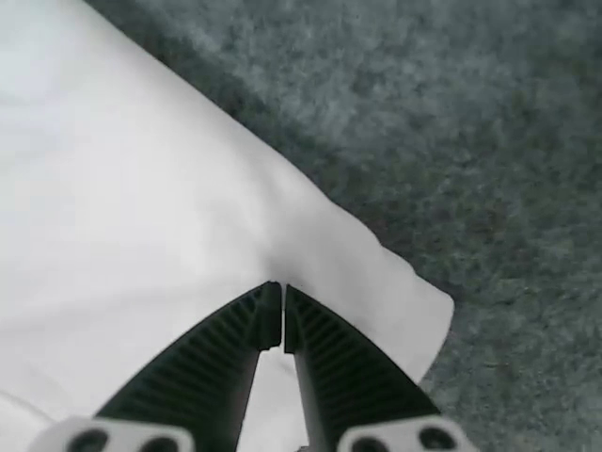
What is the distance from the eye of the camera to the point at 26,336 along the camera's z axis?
0.15m

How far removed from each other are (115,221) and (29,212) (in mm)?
26

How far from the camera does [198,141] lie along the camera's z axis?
0.389 ft

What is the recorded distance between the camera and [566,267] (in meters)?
0.14

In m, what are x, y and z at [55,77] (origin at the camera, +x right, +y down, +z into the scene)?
(-0.068, -0.039, 0.113)

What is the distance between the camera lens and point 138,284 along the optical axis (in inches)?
5.40

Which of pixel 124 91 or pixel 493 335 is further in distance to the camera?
pixel 493 335

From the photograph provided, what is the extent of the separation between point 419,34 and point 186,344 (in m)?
0.10

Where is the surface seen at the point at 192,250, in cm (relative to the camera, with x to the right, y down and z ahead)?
(-3.6, 0.7, 13.1)

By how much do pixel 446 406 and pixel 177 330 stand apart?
0.10 m

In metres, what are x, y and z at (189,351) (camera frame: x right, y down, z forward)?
(-0.028, 0.029, 0.098)

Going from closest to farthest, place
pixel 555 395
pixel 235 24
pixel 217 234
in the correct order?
pixel 235 24, pixel 217 234, pixel 555 395

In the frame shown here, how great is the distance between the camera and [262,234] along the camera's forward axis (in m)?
0.13

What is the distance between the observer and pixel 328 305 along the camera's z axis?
0.428 ft

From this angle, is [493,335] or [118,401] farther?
[493,335]

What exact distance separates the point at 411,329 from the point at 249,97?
0.09 metres

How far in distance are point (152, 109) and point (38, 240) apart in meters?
0.06

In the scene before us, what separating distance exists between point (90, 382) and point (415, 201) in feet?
0.43

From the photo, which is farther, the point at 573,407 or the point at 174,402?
the point at 573,407

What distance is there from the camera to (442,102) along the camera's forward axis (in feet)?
0.38

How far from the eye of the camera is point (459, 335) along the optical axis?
0.14 m

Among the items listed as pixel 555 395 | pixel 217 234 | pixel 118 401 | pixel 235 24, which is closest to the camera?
pixel 118 401

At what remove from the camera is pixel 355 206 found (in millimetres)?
128
